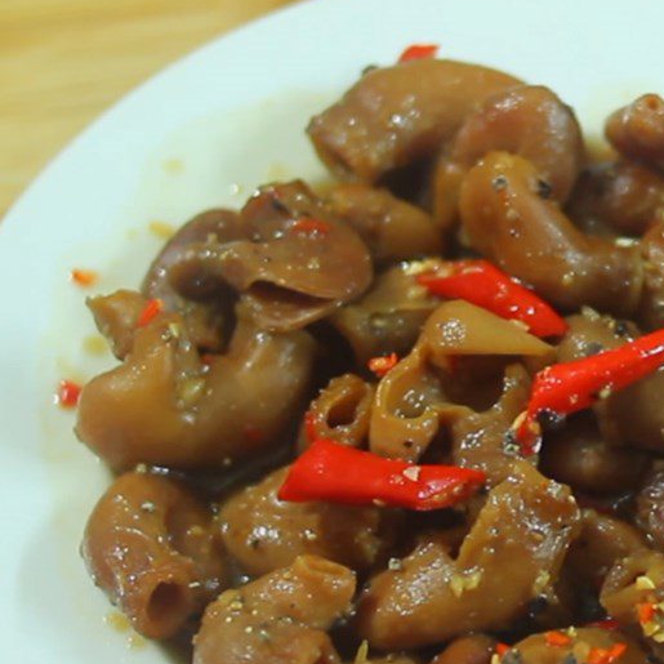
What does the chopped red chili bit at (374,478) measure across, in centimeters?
1.0 centimeters

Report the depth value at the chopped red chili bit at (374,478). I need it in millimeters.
384 millimeters

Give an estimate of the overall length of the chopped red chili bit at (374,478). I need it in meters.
0.041 meters

